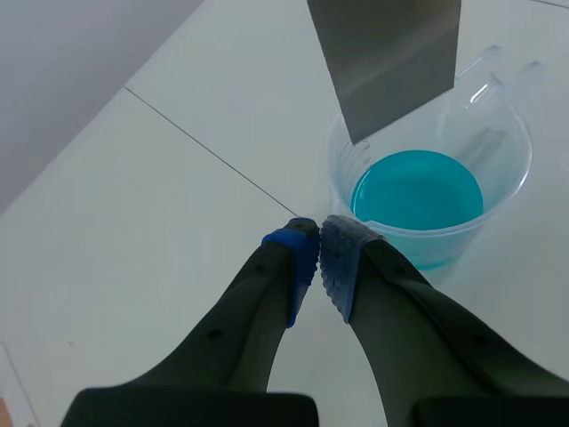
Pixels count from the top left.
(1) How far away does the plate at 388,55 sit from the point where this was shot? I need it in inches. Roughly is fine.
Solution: Approximately 6 inches.
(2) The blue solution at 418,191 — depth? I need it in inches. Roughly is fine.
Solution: Its depth is about 9 inches.
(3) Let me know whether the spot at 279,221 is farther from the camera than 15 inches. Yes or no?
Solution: no
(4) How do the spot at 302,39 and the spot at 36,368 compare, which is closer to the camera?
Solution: The spot at 36,368.
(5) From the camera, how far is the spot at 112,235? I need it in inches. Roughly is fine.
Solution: I'd estimate 13 inches.
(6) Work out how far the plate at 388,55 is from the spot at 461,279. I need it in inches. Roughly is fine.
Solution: Roughly 6 inches.
